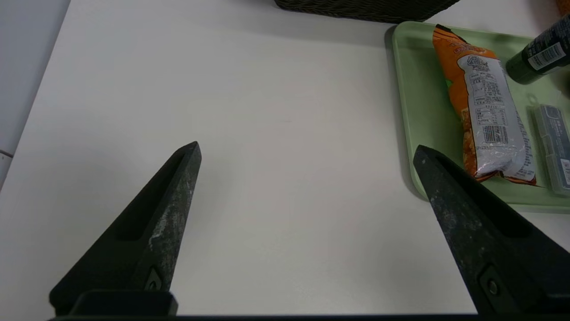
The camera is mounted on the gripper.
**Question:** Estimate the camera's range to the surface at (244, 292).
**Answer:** Roughly 0.272 metres from the viewpoint.

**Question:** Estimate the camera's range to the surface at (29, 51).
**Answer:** Roughly 0.304 metres from the viewpoint.

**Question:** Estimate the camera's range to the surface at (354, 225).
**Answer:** Roughly 0.309 metres from the viewpoint.

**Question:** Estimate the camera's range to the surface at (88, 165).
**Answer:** Roughly 0.293 metres from the viewpoint.

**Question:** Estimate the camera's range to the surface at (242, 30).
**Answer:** Roughly 0.381 metres from the viewpoint.

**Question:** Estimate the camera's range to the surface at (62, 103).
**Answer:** Roughly 0.312 metres from the viewpoint.

